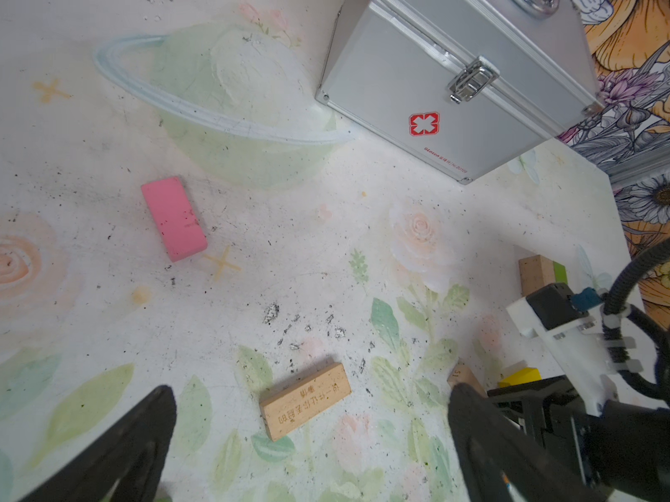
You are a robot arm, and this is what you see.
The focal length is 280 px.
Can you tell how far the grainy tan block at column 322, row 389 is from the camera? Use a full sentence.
The distance between the camera and the grainy tan block at column 322, row 389 comes out to 0.236 m.
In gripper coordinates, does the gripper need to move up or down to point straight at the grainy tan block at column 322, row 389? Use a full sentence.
To aim directly at the grainy tan block at column 322, row 389, the end effector must shift, in its own frame, down.
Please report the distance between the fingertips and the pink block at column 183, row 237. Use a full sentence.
From the end effector fingertips to the pink block at column 183, row 237 it is 0.173 m.
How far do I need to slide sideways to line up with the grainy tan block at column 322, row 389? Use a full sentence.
The horizontal offset in the image from the tool tip to the grainy tan block at column 322, row 389 is 0.009 m right.
